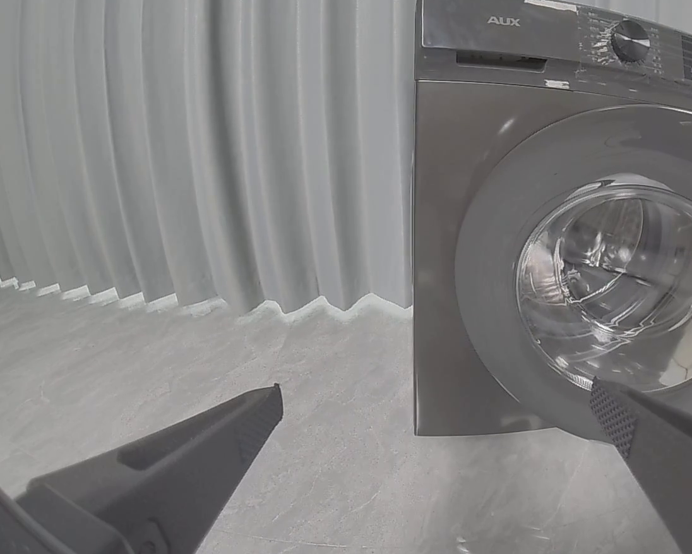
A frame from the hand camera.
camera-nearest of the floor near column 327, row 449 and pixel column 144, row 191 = the floor near column 327, row 449
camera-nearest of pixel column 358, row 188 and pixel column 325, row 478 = pixel column 325, row 478
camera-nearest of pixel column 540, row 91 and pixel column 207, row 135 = pixel column 540, row 91
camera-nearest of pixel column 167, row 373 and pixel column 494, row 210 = pixel column 494, row 210
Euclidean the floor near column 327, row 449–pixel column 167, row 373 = 56.0 centimeters
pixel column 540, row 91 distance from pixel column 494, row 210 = 17.4 centimeters
